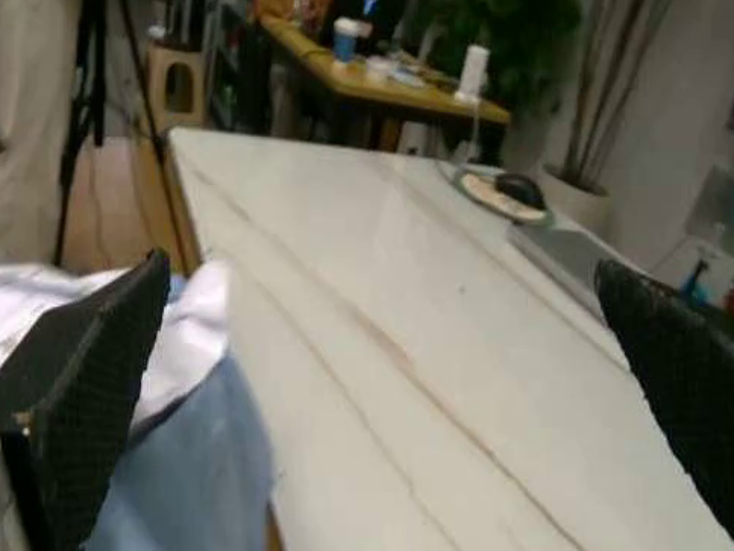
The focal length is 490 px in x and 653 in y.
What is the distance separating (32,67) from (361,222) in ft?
3.176

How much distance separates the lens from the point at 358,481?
0.383 meters

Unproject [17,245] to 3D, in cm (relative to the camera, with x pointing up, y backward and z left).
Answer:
(6.3, -128.5, 97.1)

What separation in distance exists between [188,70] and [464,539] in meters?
2.954

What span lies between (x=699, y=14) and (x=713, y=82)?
25.7 centimetres

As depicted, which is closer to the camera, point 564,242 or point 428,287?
point 428,287

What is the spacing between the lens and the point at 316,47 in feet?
6.600

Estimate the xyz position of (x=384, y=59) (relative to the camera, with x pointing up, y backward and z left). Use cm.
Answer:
(70.3, -212.0, -7.5)

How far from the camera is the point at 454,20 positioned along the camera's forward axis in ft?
9.450

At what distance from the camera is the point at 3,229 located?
1.262 m

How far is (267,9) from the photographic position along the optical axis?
2583 millimetres

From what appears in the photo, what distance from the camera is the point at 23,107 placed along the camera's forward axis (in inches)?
46.03

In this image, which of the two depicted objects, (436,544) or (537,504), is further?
(537,504)

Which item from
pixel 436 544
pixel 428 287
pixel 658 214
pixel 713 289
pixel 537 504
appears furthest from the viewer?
pixel 658 214

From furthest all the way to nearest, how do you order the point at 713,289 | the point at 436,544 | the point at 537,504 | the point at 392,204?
the point at 713,289 > the point at 392,204 > the point at 537,504 > the point at 436,544

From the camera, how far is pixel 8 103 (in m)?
1.159

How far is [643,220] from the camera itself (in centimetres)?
259.1

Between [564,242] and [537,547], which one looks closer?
[537,547]

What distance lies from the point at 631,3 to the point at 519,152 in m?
0.963

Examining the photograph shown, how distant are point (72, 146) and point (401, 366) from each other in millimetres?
1265

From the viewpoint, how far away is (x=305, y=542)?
1.090 feet

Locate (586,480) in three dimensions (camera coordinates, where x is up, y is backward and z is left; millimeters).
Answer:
(-138, -458, -197)

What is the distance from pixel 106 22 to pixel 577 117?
2.191 m
